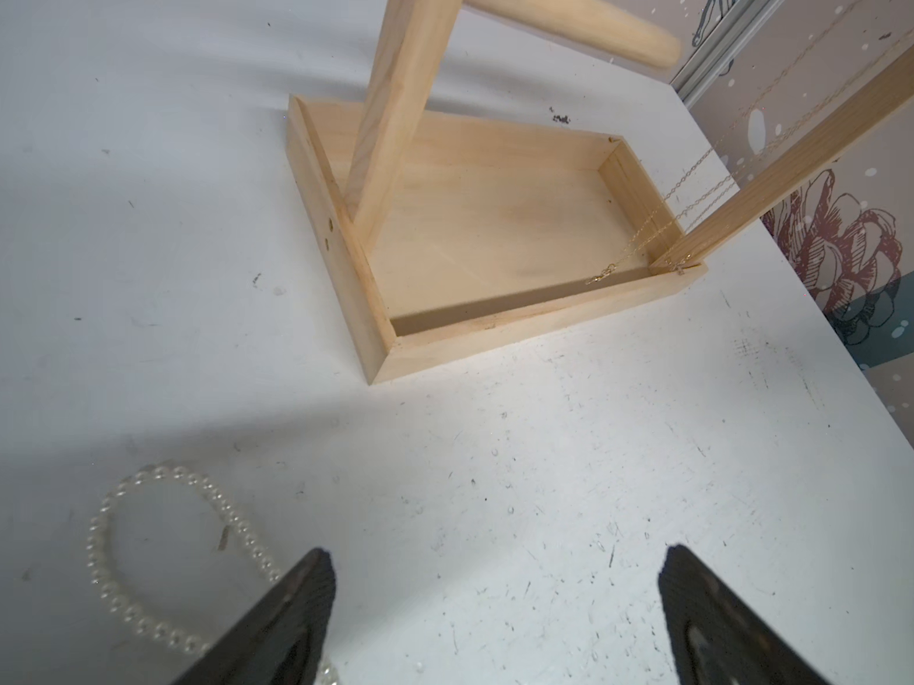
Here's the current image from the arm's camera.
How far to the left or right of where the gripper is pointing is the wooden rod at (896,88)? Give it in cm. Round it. Roughly 22 cm to the right for the wooden rod at (896,88).
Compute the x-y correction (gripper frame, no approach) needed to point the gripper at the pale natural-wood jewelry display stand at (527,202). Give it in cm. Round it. The alignment correction needed for the pale natural-wood jewelry display stand at (527,202) in gripper coordinates is 3 cm to the right and 4 cm up.
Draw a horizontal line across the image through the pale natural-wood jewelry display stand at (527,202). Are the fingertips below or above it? In the image, the fingertips are below the pale natural-wood jewelry display stand at (527,202).
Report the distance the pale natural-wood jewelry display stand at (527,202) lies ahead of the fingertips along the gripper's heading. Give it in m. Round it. Estimated 0.28 m.
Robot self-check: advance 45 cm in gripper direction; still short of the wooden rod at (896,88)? No.
